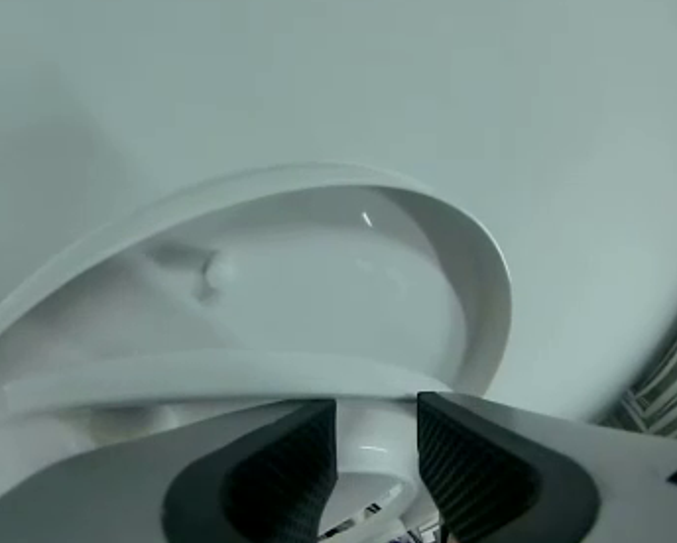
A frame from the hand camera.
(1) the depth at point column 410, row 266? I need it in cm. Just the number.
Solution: 20.6
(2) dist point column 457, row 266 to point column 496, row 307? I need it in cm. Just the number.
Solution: 6.1
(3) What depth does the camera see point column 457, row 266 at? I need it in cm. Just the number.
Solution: 22.0
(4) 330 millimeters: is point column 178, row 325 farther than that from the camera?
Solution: no
